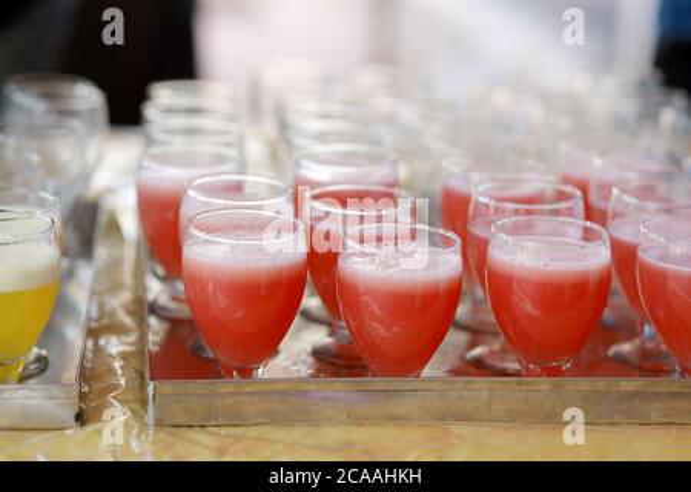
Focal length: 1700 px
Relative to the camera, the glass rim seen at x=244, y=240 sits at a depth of 953 millimeters.
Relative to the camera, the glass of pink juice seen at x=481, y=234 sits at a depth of 1066 millimeters.
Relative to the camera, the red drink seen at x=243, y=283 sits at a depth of 955 millimeters.
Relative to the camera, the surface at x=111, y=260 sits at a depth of 1229 millimeters.
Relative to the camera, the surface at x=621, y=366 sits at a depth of 1038 millimeters.
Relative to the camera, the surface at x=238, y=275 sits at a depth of 954 millimeters.
